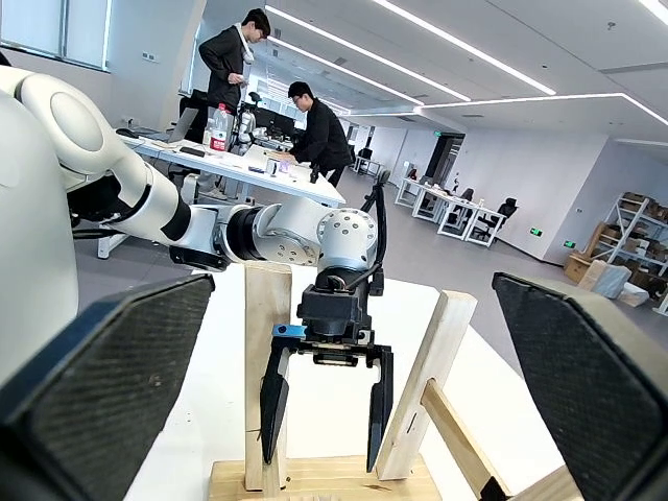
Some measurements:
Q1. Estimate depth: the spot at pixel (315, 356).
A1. ~0.274 m

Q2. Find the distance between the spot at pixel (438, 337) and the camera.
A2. ~0.307 m

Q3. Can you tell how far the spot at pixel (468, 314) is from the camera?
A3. ~0.306 m

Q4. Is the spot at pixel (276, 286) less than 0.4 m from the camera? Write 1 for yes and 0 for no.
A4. 1

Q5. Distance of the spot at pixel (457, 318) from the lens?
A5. ~0.305 m

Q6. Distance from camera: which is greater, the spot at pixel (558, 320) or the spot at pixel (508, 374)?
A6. The spot at pixel (508, 374)

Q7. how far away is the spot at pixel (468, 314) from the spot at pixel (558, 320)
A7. ~0.251 m

